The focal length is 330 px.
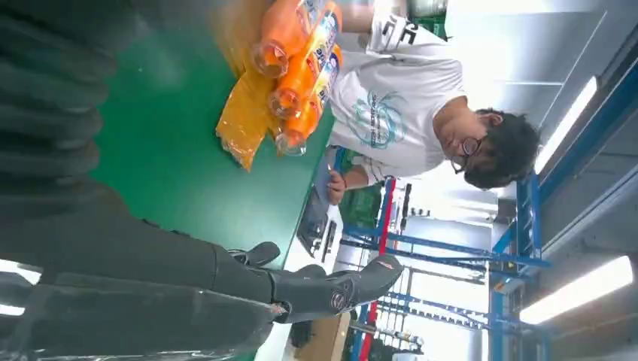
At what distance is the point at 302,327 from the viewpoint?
0.879 m

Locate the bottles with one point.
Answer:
(297,75)

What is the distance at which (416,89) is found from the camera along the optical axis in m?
0.998

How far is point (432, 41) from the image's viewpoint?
3.093 ft
